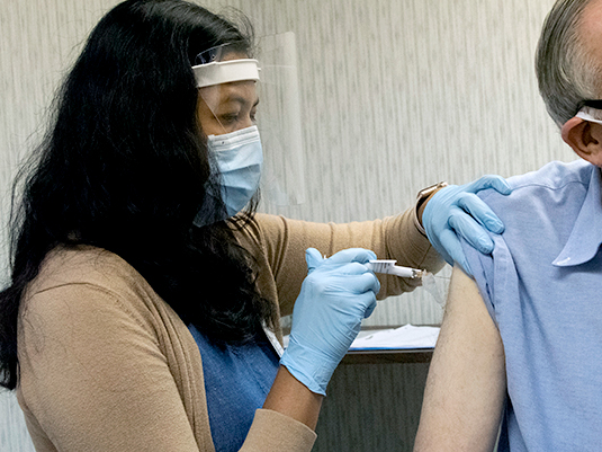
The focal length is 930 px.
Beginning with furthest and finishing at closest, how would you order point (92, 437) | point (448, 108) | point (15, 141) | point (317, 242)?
point (448, 108) > point (15, 141) > point (317, 242) > point (92, 437)

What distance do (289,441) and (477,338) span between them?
290 millimetres

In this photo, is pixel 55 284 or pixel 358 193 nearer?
pixel 55 284

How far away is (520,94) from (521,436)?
2005 millimetres

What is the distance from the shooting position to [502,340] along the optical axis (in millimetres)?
1244

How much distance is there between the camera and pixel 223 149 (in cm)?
138

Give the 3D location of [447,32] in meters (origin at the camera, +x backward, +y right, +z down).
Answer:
(-3.12, 0.50, -0.66)

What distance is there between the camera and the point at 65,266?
1.25 m

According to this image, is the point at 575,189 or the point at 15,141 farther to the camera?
the point at 15,141

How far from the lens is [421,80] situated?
3174 mm

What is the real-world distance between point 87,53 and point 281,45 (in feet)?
0.97

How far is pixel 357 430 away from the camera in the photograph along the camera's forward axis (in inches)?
128

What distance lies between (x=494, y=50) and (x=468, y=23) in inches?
5.0

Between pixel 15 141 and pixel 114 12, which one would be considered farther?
pixel 15 141

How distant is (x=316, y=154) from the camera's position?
336cm

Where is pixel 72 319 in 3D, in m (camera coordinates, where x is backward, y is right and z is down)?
(-1.19, -0.28, 0.12)

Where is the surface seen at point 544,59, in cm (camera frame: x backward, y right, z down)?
(-130, 35, -24)

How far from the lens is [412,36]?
10.4 feet

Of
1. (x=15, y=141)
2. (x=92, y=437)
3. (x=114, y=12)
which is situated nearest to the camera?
(x=92, y=437)

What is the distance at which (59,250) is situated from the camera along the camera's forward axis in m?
1.29

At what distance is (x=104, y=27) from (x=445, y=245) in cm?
59

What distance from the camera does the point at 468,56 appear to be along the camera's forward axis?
3098 millimetres

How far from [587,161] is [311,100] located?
214 centimetres
